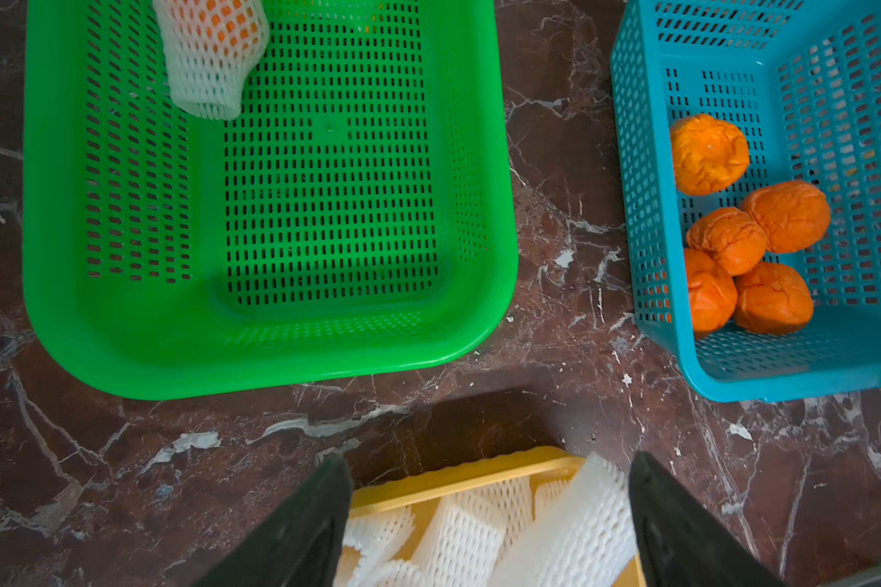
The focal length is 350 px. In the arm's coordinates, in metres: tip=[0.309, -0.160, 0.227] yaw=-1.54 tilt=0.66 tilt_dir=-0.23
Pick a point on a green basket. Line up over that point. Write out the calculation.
Green basket: pixel (261, 352)
Spot straight below the gripper: (439, 378)
Gap right in the image ≈ -0.112 m
Gap up in the image ≈ 0.024 m
Image right, in the arm's axes = (cos(yaw), sin(yaw)) = (cos(-1.54), sin(-1.54)) = (0.031, -1.000)
Image up, in the arm's axes = (-sin(yaw), cos(yaw)) = (1.000, 0.031)
Move = gap right × image right + gap up × image up = -0.112 × (0.031, -1.000) + 0.024 × (1.000, 0.031) = (0.021, 0.113) m
New position = tip + move = (0.309, -0.160) + (0.021, 0.113) = (0.330, -0.047) m
Length of the move = √(0.021² + 0.113²) = 0.115 m
Lined up before moving (within 0.02 m)? 0.115 ≥ 0.02, so no
